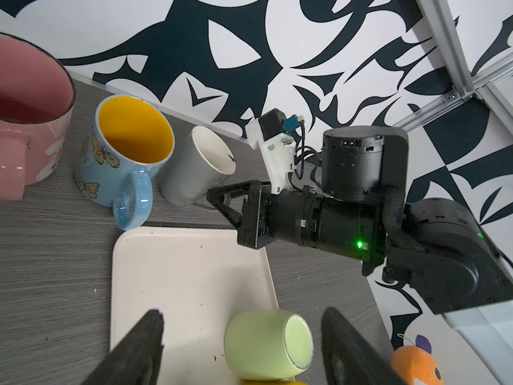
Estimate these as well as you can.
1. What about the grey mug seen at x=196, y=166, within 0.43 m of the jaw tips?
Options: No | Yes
Yes
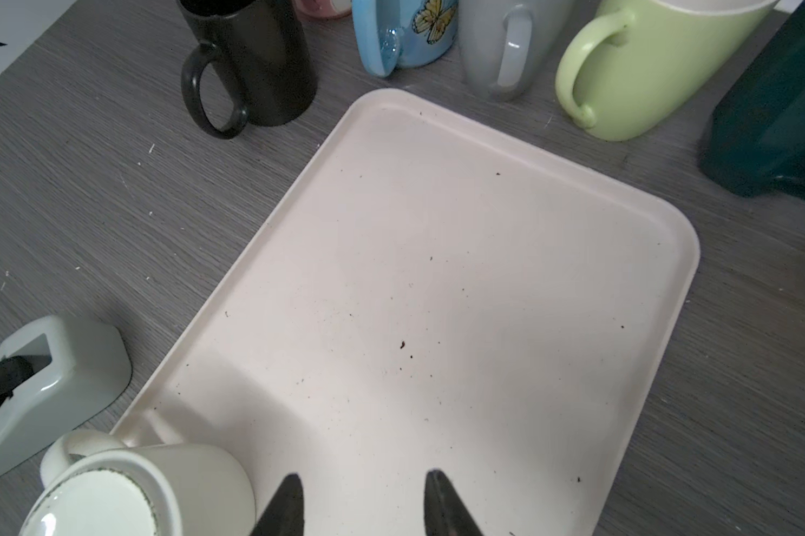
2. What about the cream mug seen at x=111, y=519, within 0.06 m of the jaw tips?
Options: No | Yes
No
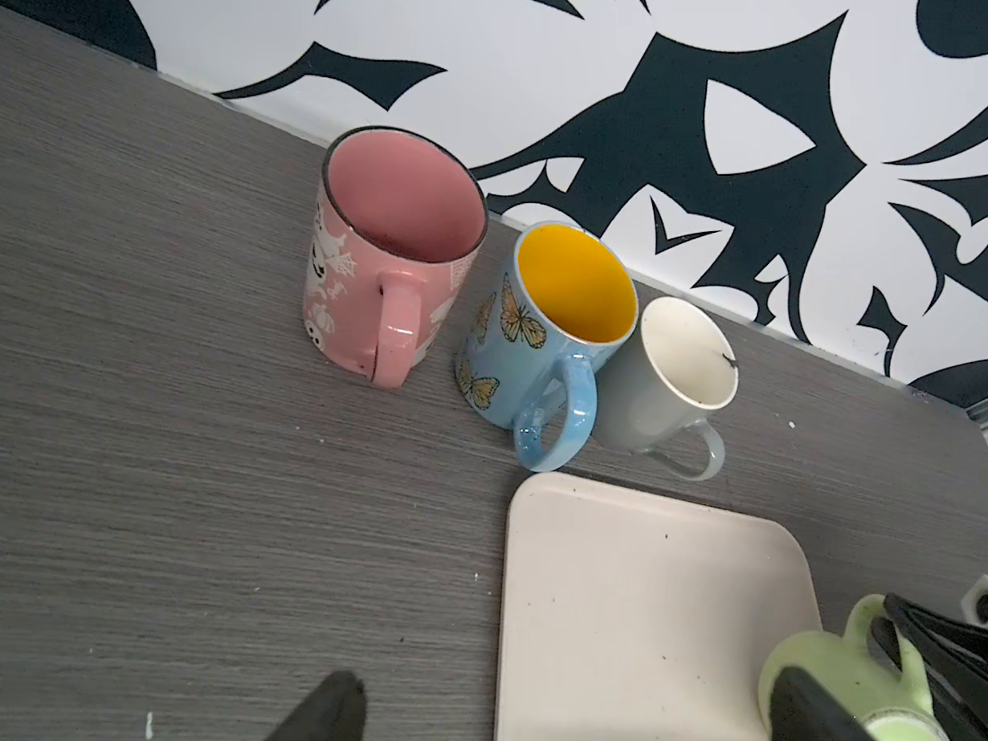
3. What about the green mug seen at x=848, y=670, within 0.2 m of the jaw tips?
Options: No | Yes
No
